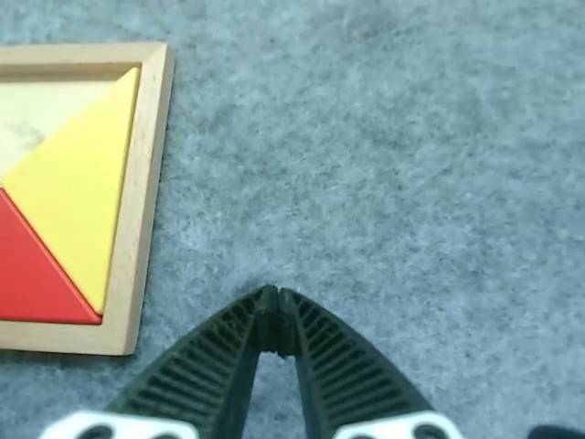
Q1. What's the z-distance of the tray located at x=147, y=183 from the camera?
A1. about 15.0 cm

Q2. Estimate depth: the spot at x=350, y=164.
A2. about 15.2 cm

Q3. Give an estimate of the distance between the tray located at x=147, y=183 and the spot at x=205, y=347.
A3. about 7.5 cm

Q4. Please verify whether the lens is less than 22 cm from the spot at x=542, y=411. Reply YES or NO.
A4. YES

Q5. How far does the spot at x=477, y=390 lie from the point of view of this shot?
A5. about 13.0 cm

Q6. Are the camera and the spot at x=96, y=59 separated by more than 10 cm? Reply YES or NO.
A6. YES

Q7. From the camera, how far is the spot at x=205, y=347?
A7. about 9.8 cm

